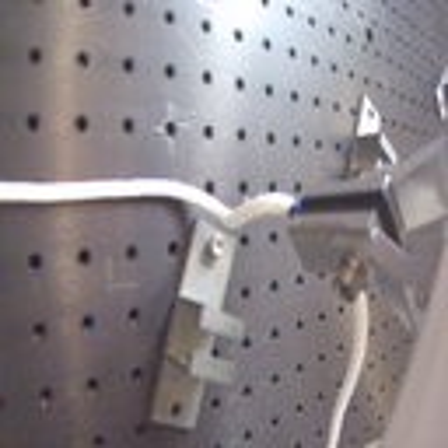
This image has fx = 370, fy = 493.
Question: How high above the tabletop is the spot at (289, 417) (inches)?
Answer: 0.0 inches

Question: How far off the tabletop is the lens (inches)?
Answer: 6.9 inches

